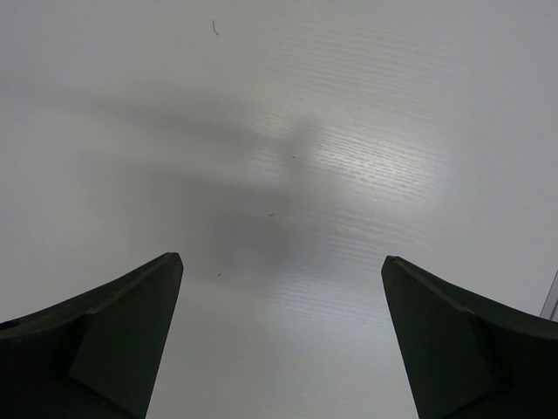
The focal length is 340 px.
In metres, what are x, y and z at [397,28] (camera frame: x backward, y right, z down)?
(-0.247, 0.081, -0.135)

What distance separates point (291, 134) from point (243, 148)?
0.039 m

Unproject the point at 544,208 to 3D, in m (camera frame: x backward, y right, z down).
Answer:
(-0.269, 0.205, -0.004)

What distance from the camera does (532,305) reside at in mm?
284

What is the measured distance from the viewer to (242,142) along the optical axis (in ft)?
0.871

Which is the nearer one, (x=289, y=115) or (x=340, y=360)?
(x=289, y=115)

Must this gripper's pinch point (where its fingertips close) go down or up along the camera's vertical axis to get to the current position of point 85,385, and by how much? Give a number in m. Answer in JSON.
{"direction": "down", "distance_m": 0.018}

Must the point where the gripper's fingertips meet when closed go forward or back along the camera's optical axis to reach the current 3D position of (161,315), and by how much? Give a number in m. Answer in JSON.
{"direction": "back", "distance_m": 0.022}

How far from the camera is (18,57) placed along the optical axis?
25.7 centimetres

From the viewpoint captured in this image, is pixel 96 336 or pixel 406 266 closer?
pixel 96 336

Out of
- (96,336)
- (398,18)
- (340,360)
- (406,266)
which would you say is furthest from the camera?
(340,360)

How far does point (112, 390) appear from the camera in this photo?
0.299 feet

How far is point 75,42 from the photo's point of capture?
254mm

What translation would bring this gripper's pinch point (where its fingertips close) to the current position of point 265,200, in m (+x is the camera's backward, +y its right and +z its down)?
(-0.124, -0.013, -0.032)

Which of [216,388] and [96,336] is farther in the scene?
[216,388]

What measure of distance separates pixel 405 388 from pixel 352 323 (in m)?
0.080

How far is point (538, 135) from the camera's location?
259mm

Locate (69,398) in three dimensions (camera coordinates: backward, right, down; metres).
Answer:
(-0.073, -0.047, 0.040)

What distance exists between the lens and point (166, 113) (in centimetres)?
26.2

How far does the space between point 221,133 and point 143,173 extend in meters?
0.070

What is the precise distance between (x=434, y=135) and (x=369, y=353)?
18.8cm

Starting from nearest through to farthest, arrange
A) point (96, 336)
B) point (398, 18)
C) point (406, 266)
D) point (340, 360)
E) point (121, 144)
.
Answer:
1. point (96, 336)
2. point (406, 266)
3. point (398, 18)
4. point (121, 144)
5. point (340, 360)

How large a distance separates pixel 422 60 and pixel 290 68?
3.83 inches

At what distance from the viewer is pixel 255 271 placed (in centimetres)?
28.5

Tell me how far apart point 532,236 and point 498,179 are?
0.057 m

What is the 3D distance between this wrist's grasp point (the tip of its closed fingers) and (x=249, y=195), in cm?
13.2

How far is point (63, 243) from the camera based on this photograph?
11.18 inches
